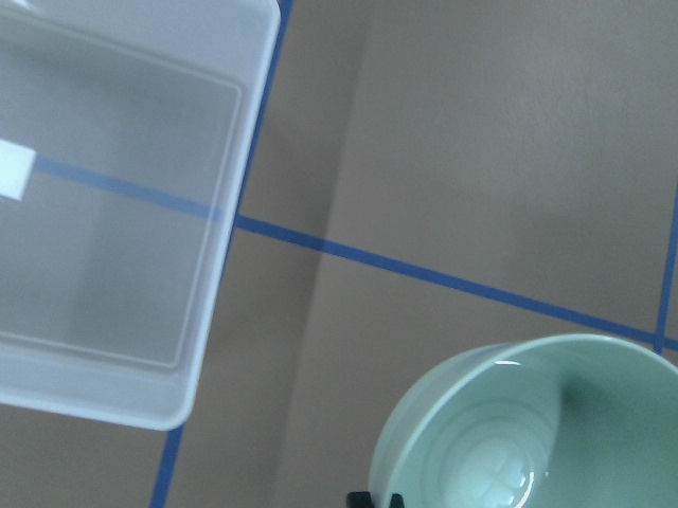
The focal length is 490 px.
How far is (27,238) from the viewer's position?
0.335 m

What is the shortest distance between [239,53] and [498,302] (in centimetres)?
28.4

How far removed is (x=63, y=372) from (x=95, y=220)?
0.343ft

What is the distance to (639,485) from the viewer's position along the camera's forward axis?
0.201 m

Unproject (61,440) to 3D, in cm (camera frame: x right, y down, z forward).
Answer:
(-18.7, 12.4, 33.1)

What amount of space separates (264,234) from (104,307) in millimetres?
123

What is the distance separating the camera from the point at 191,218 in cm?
36.3

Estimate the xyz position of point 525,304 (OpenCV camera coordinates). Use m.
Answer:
(0.161, 0.041, 0.426)

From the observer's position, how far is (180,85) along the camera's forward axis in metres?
0.366

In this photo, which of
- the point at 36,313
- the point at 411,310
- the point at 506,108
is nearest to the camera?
the point at 36,313

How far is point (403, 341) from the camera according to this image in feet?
1.300

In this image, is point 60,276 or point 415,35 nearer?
point 60,276

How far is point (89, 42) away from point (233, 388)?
0.270 meters

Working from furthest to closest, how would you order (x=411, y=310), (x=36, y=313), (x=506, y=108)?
(x=506, y=108) > (x=411, y=310) > (x=36, y=313)

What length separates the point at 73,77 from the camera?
34.8 centimetres

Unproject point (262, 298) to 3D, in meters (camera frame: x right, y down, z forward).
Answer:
(-0.058, 0.032, 0.371)

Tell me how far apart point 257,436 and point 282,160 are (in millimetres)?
209

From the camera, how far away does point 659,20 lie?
0.486 meters

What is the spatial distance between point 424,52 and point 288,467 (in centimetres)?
35.3

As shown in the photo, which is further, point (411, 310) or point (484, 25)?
point (484, 25)

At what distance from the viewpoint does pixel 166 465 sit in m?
0.346

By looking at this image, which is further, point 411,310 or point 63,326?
point 411,310

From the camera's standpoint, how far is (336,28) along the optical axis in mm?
401
